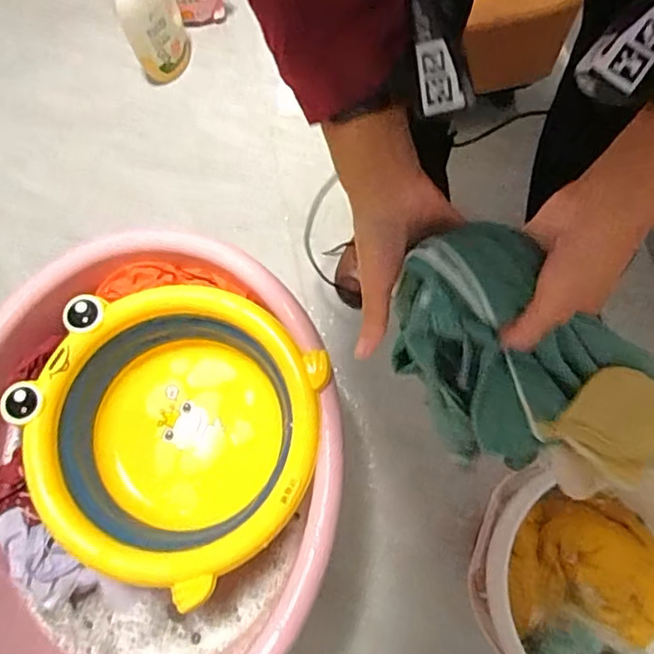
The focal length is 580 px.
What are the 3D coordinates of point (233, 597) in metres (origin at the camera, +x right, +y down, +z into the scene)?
(-0.104, 0.299, 0.655)

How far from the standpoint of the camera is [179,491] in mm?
659

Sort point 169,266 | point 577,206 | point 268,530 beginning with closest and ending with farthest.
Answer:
point 577,206 → point 268,530 → point 169,266

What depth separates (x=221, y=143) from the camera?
106.3cm

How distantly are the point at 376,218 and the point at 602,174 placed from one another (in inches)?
5.32

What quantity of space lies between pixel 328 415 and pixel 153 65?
2.547 ft

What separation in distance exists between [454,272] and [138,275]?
471 mm

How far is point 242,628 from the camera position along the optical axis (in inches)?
25.30

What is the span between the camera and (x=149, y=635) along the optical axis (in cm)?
64.3

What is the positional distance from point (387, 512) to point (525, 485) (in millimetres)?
297

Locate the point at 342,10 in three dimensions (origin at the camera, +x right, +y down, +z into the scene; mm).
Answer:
(8, -173, 312)

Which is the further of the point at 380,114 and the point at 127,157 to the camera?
the point at 127,157

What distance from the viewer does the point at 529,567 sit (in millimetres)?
724

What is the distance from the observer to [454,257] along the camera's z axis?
0.35 meters

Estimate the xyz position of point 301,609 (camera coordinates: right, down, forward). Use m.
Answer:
(-0.023, 0.254, 0.532)

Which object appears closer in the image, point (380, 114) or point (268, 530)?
point (380, 114)

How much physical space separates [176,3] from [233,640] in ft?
3.26

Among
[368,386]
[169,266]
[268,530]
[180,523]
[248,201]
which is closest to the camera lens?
[268,530]

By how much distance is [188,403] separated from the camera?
0.70 m

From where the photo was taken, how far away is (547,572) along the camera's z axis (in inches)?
28.44

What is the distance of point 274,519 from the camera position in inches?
22.37

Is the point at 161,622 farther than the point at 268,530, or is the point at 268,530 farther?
the point at 161,622

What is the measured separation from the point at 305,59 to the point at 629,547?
0.70 metres
